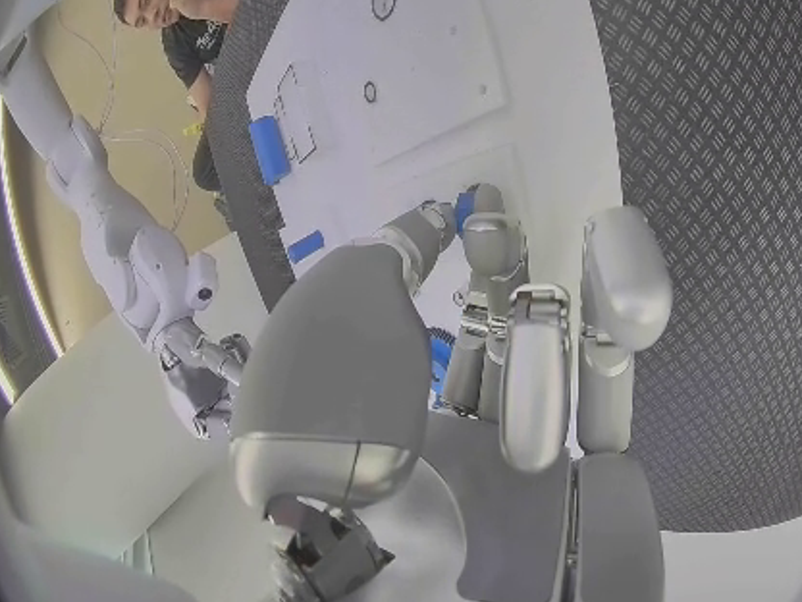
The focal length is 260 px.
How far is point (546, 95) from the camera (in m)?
0.112
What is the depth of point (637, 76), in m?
0.088
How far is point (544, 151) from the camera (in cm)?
12.3
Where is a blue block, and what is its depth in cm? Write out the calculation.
Pixel: (265, 132)
Endpoints: (261, 117), (279, 180)
Apparent size = sqrt((279 - 261)**2 + (180 - 117)**2) = 66 px
True size ~ 6.3 cm
Distance = focal length * true size / apparent size = 260 * 6.3 / 66 = 24.8 cm
